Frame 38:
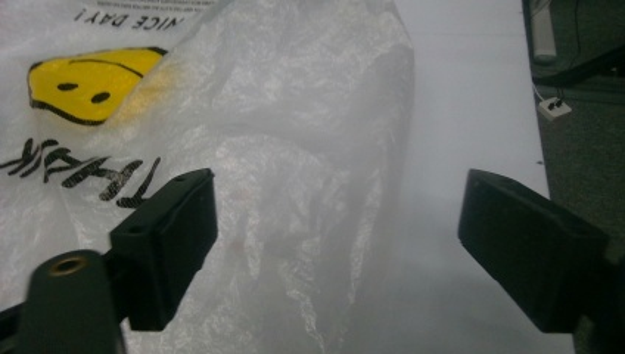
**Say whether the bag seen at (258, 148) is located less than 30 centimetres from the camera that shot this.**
yes

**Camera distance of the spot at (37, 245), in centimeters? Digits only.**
14.3

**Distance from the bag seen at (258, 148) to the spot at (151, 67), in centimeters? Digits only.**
12.0

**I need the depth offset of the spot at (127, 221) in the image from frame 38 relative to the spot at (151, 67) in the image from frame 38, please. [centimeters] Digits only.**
-14.9

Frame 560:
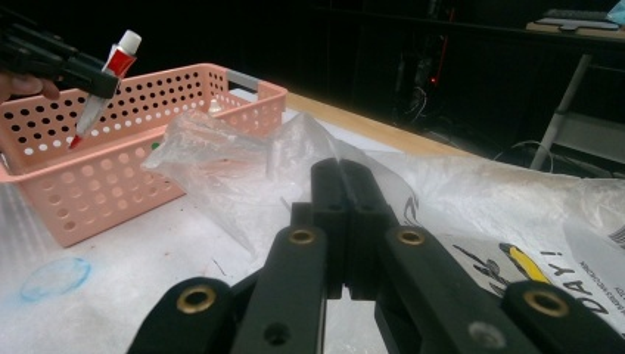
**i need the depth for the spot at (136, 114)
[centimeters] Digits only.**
47.0

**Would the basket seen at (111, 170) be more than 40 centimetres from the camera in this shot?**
no

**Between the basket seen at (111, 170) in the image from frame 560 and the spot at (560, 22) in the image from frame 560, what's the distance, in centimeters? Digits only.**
122.5

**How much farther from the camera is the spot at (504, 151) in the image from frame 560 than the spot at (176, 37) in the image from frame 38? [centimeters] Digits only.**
134.8

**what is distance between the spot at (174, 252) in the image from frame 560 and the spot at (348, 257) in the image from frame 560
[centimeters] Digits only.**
24.6

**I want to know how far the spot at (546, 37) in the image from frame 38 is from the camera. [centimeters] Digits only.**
113.3

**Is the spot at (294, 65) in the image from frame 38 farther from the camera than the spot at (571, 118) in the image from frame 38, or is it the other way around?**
spot at (571, 118) in the image from frame 38

